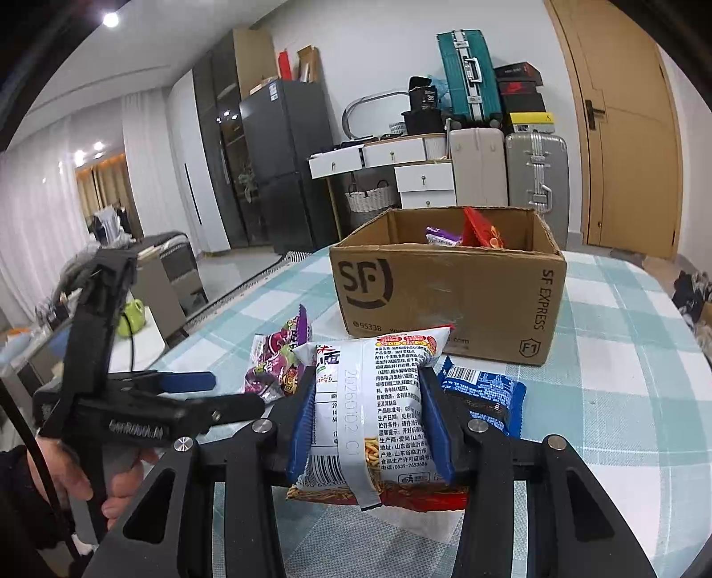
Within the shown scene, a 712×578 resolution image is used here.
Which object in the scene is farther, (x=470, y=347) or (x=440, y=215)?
(x=440, y=215)

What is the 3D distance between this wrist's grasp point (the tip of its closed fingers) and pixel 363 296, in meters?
0.153

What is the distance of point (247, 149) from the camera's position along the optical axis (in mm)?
2221

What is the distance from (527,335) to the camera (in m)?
0.213

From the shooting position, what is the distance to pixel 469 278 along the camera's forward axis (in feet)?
0.701

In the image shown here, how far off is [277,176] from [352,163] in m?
0.788

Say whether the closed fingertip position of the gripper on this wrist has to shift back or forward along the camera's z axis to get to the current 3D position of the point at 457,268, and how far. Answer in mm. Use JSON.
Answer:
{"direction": "forward", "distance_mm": 85}

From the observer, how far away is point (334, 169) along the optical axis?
1.855 metres

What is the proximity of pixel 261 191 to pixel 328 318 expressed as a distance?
243.7cm

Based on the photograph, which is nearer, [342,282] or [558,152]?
[342,282]

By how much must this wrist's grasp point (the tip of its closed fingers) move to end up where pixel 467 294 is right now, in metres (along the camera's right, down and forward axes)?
(0.081, -0.047, 0.093)

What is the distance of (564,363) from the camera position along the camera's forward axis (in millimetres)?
220

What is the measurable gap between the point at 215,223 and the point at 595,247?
161.86 inches

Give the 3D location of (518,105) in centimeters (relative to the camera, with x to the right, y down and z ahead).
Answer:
(95.7, -129.4, 119.6)

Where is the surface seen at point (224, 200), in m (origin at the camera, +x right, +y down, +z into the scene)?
(-1.722, -1.261, 2.723)

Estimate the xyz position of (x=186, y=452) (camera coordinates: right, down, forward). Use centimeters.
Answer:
(-5.3, 4.2, 5.7)

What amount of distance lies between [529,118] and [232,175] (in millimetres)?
2847

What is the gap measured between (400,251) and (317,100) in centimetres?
256.2

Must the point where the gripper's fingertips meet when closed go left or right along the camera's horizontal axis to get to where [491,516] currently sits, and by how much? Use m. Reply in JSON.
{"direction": "right", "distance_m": 0.025}

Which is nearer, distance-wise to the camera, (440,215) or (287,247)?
(440,215)

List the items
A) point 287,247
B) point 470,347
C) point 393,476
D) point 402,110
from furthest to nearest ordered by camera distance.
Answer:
point 287,247 > point 402,110 > point 470,347 > point 393,476

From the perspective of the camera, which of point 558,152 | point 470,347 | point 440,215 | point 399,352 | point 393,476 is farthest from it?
point 558,152

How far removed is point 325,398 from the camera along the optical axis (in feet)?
0.331

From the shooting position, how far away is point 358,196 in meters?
1.960

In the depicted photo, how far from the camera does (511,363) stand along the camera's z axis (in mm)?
238

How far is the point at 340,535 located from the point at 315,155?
7.319ft

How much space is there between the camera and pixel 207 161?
252.2 centimetres
